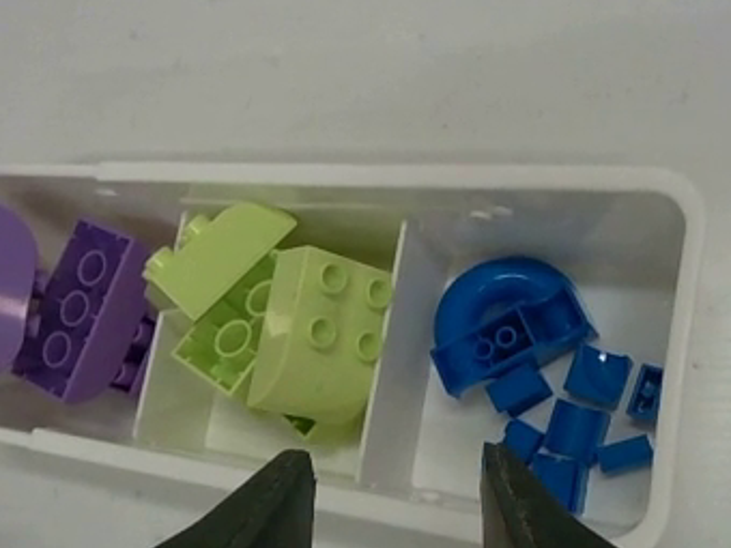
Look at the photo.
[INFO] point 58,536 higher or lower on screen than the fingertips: lower
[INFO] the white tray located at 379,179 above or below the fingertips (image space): above
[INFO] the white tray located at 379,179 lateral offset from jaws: left 0.7 centimeters
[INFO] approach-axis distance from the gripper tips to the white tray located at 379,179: 11.3 centimeters
